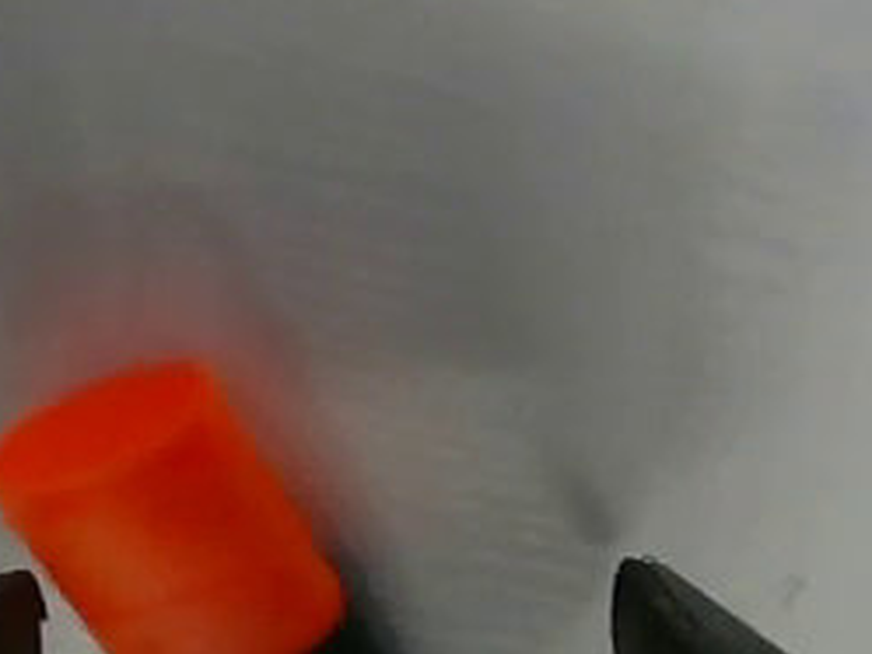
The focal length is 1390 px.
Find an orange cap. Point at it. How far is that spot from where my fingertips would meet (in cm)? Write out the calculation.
Where the fingertips would meet: pixel (326, 594), depth ~ 14.9 cm
Orange cap: pixel (131, 484), depth ~ 13.7 cm
Ahead = object depth - fingertip depth = 13.7 - 14.9 = -1.2 cm
Right of the fingertips ~ -1.9 cm
Down from the fingertips ~ -1.2 cm
Straight-line distance = sqrt(ahead**2 + right**2 + down**2) = sqrt((-1.2)**2 + (-1.9)**2 + (-1.2)**2) = 2.5 cm
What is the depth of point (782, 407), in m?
0.147
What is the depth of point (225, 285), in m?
0.138
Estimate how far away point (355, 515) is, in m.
0.157
